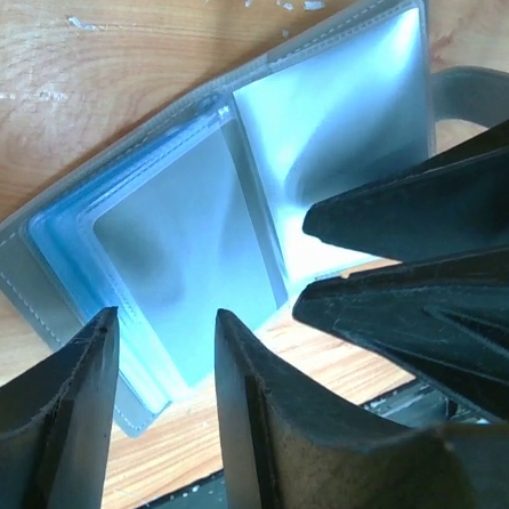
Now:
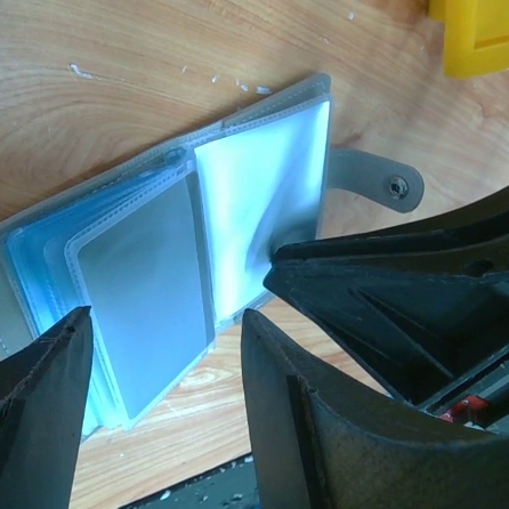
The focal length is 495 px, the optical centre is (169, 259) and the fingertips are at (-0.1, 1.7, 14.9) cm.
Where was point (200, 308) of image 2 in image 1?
[267, 269]
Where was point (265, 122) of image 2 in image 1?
[328, 46]
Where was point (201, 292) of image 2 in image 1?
[266, 251]
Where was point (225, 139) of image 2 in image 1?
[274, 75]
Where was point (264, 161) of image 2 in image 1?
[333, 92]
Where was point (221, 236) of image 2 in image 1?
[282, 186]
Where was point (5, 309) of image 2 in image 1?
[43, 296]
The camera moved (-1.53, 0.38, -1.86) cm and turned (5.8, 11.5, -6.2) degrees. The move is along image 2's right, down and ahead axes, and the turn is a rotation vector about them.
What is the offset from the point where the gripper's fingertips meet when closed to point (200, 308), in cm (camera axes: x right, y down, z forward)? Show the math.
Same point in image 1: (267, 269)
Lens distortion: small
Without the rotation = (267, 269) rotated by (-5.8, -11.5, 6.2) degrees = (163, 324)
Parallax in x = 163 - 200 = -37 px
Pixels from centre = 163 - 169 = -6 px
Depth = (focal length · move right - pixels from centre · move ahead) / parallax = (495 · (-1.53) - (-6) · (-1.86)) / (-37) = (-757.35 - 11.16) / (-37) = -768.51 / (-37) = 20.8 cm
Right of the camera = (x - centre x) · depth / focal length = (200 - 169) · 20.8 / 495 = 1.3 cm
Down from the camera = (y - centre y) · depth / focal length = (308 - 259) · 20.8 / 495 = 2.1 cm
From the fingertips = (right, down, depth) - fingertips = (1.3, 2.1, 20.8) - (-0.1, 1.7, 14.9) = (1.4, 0.4, 5.9) cm
Between the fingers? no
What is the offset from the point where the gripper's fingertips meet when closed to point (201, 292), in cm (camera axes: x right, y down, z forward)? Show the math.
Same point in image 1: (266, 251)
Lens distortion: small
Without the rotation = (266, 251) rotated by (-5.8, -11.5, 6.2) degrees = (163, 306)
Parallax in x = 163 - 201 = -38 px
Pixels from centre = 163 - 169 = -6 px
Depth = (focal length · move right - pixels from centre · move ahead) / parallax = (495 · (-1.53) - (-6) · (-1.86)) / (-38) = (-757.35 - 11.16) / (-38) = -768.51 / (-38) = 20.2 cm
Right of the camera = (x - centre x) · depth / focal length = (201 - 169) · 20.2 / 495 = 1.3 cm
Down from the camera = (y - centre y) · depth / focal length = (292 - 259) · 20.2 / 495 = 1.3 cm
From the fingertips = (right, down, depth) - fingertips = (1.3, 1.3, 20.2) - (-0.1, 1.7, 14.9) = (1.4, -0.4, 5.3) cm
Between the fingers? no
